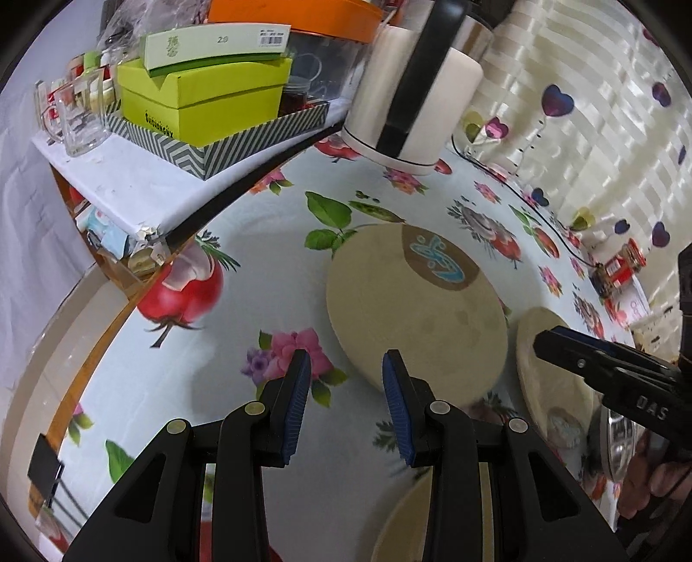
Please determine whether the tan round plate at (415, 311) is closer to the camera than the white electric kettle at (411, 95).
yes

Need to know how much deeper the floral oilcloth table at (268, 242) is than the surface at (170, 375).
2.7 inches.

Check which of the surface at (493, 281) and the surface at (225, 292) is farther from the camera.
The surface at (493, 281) is more distant.

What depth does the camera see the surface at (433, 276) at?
About 8.0 inches.

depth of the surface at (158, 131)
Looks like 7.9 inches.

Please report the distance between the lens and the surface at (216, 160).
8.2 inches, roughly.

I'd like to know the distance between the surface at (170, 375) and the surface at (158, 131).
It comes to 10.3 inches.

